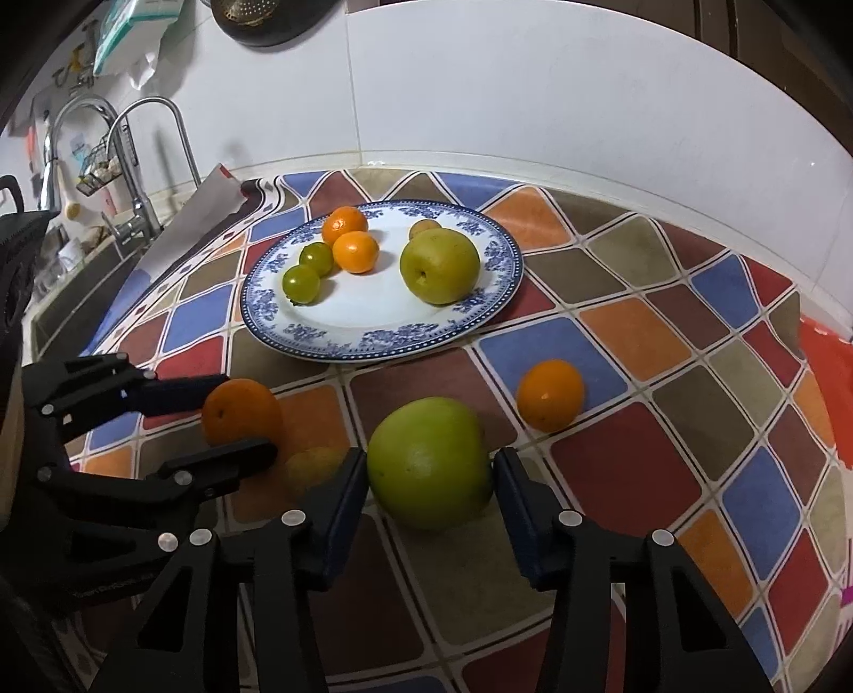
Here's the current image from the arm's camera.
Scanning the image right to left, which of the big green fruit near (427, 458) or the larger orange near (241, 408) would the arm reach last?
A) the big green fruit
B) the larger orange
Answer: B
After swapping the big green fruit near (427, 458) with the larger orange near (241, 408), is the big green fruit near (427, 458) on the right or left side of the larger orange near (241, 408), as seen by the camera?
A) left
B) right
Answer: A
